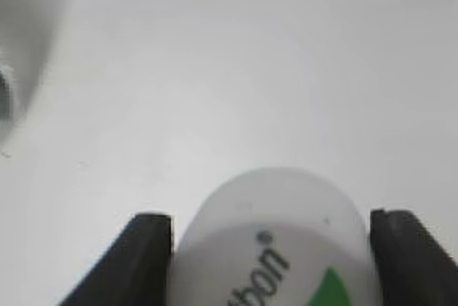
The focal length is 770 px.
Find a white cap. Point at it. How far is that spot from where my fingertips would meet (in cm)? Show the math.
Where the fingertips would meet: pixel (273, 269), depth: about 12.1 cm
White cap: pixel (272, 284), depth: about 9.9 cm
Forward = object depth - fingertip depth = 9.9 - 12.1 = -2.2 cm
Right of the fingertips: about 0.0 cm
Down from the fingertips: about -0.3 cm
Straight-line distance = sqrt(forward^2 + right^2 + down^2) = sqrt((-2.2)^2 + 0.0^2 + (-0.3)^2) = 2.2 cm
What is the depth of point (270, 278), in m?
0.10
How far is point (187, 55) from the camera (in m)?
0.30
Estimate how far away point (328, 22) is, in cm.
30.3
